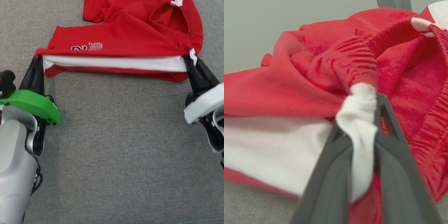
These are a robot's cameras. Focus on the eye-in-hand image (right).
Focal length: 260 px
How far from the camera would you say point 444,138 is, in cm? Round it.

15

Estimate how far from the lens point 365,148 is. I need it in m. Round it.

0.08

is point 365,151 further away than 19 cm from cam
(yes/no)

No.

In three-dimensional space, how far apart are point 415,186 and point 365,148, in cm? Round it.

2

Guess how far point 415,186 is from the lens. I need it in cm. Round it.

6

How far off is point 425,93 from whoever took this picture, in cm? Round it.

18

